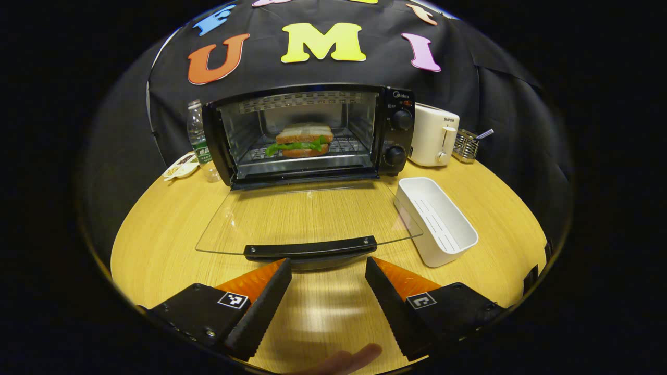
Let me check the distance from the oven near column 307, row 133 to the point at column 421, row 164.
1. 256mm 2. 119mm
1. 256mm
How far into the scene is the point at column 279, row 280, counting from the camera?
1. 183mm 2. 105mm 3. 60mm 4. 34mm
2. 105mm
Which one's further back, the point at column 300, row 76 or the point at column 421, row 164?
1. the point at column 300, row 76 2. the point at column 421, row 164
1. the point at column 300, row 76
